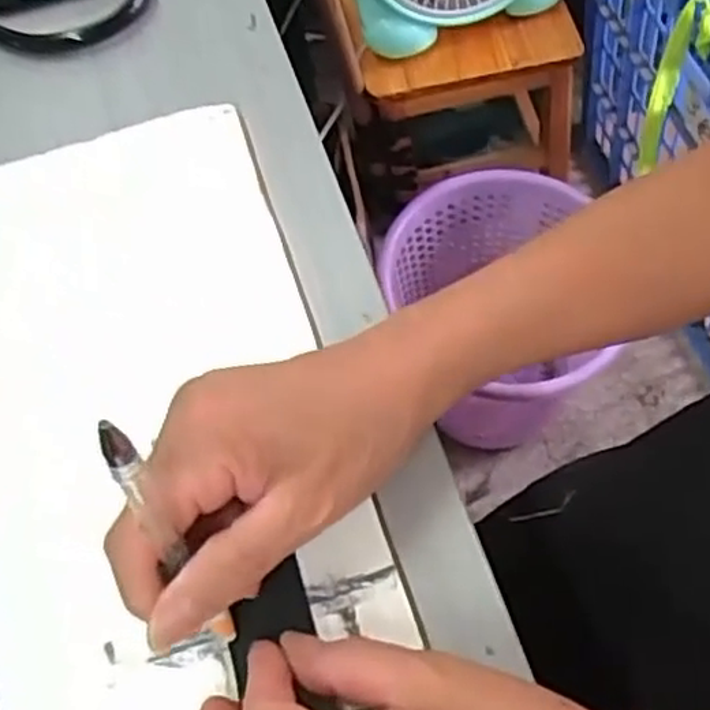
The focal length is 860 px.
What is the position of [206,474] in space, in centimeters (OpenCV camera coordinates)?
(-4.4, 3.8, 29.2)

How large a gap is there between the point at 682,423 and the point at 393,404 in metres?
0.26

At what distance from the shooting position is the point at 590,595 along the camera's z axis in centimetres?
49.4

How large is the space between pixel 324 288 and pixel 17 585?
0.17m

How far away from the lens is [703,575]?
1.556 feet

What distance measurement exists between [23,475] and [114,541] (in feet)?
0.29

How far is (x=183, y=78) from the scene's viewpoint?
1.541ft

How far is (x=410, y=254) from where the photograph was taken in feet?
3.13

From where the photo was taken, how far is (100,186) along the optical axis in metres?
0.43

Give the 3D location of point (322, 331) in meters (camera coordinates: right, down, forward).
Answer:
(-0.011, -0.011, 0.396)

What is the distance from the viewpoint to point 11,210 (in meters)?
0.42

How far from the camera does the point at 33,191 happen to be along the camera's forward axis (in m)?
0.43

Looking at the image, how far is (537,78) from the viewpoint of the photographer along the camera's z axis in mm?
860

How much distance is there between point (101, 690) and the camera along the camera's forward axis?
1.104 feet

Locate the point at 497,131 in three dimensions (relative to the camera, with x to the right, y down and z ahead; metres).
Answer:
(0.218, -0.334, 1.246)

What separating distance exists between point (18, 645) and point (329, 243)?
0.20 metres

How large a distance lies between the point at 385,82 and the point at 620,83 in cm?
37.9

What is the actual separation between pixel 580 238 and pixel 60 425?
8.83 inches
